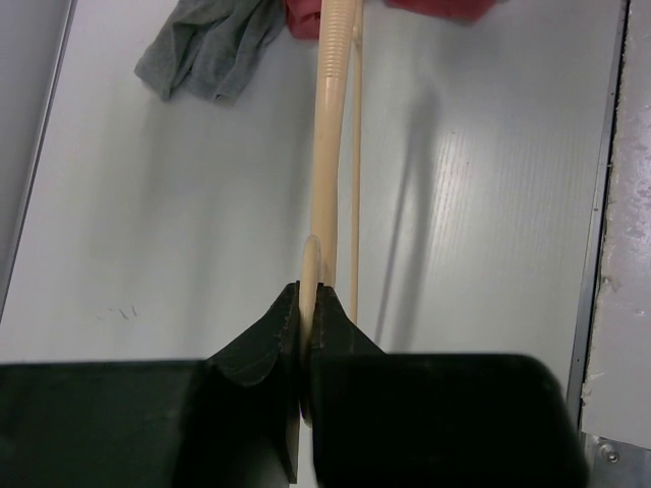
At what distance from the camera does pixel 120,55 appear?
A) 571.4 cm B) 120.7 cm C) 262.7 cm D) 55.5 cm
D
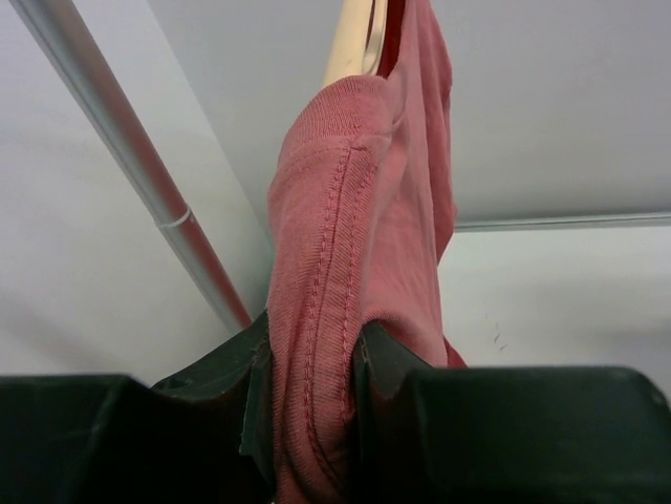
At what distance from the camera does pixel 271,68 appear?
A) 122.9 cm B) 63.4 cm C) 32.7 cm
B
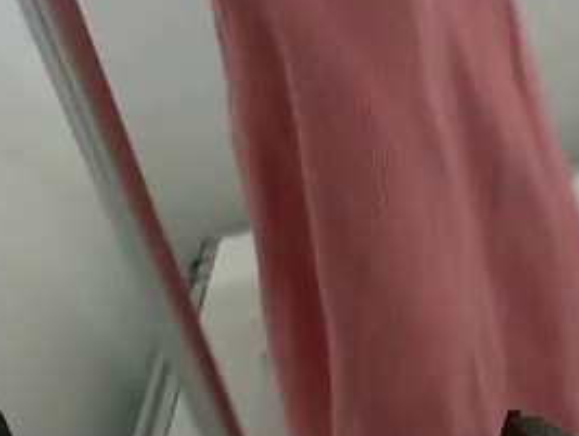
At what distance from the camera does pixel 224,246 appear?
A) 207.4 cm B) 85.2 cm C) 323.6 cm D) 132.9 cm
B
